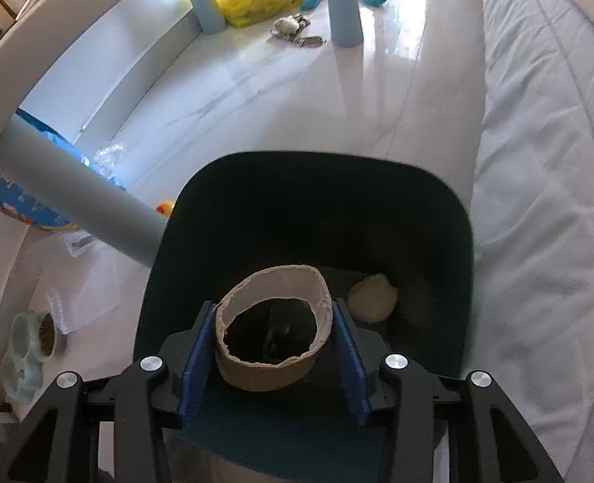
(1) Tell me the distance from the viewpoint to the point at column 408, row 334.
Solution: 32.8 centimetres
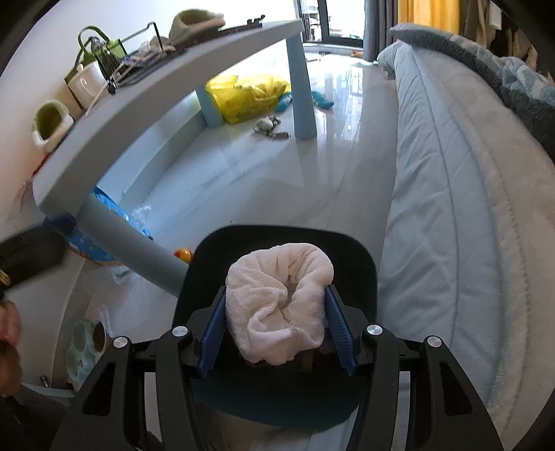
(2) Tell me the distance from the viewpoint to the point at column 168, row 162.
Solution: 79.3 centimetres
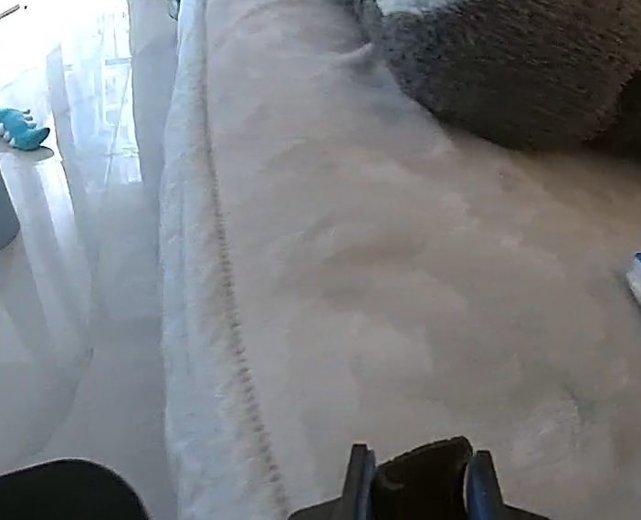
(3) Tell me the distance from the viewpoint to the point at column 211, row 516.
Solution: 18.4 centimetres
